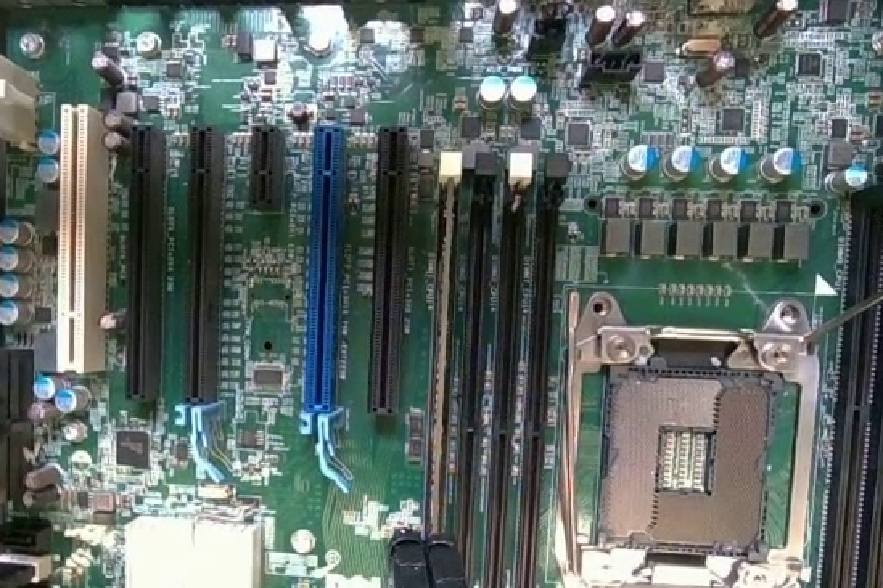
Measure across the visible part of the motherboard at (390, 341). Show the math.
Actual span ≈ 27.7 cm
Endpoints: (8, 341), (864, 341)
Apparent span = 864 - 8 = 856 px
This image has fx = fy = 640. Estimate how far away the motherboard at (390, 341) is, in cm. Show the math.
Depth = focal length * actual span / apparent span = 640 * 27.7 / 856 = 20.7 cm
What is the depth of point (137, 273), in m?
0.206
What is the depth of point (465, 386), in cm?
20.3
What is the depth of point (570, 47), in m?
0.197
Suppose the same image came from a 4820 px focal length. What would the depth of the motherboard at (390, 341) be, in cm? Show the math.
Depth = focal length * actual span / apparent span = 4820 * 27.7 / 856 = 156.0 cm
